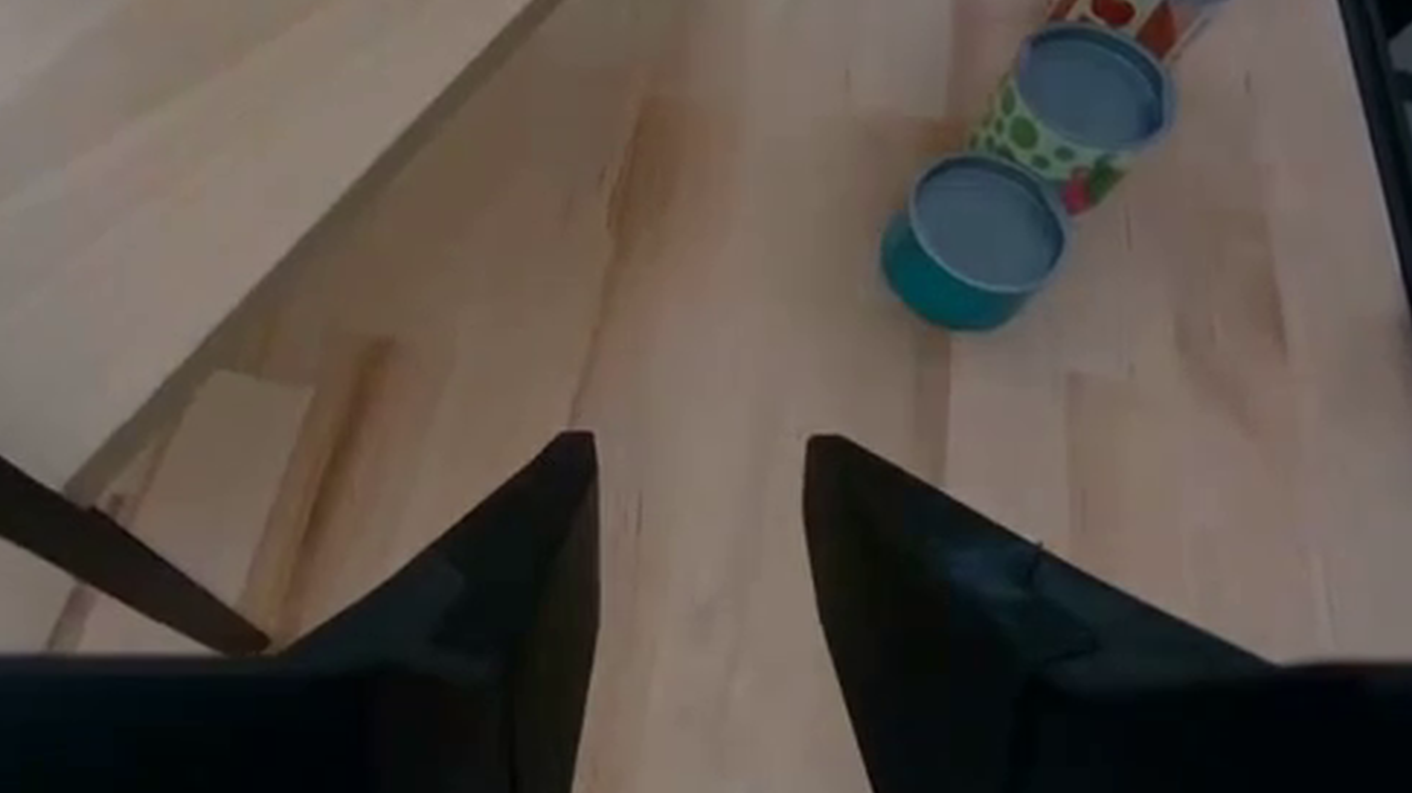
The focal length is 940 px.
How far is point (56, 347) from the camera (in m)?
0.175
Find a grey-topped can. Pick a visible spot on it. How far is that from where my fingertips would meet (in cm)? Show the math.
Where the fingertips would meet: pixel (717, 487), depth ≈ 11.0 cm
Grey-topped can: pixel (977, 239), depth ≈ 35.8 cm
Forward = object depth - fingertip depth = 35.8 - 11.0 = 24.8 cm
Right of the fingertips ≈ 12.2 cm
Down from the fingertips ≈ -5.1 cm
Straight-line distance = √(forward² + right² + down²) = √(24.8² + 12.2² + (-5.1)²) = 28.1 cm
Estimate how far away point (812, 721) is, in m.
0.294
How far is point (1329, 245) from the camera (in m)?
0.403
